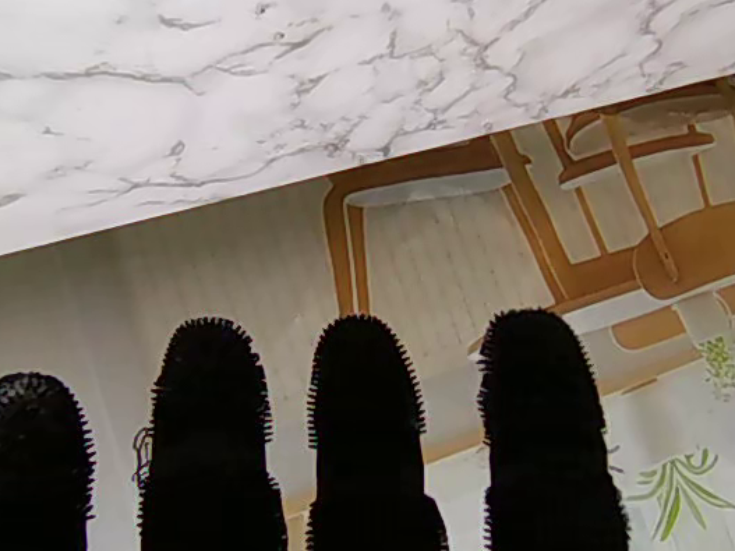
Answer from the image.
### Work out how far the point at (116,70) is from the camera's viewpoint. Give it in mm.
217 millimetres

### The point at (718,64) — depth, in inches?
17.5 inches

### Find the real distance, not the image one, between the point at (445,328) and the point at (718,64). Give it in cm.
23.0 centimetres

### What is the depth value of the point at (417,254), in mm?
517 millimetres

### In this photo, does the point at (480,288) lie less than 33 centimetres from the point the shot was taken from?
No

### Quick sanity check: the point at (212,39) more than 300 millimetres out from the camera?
No

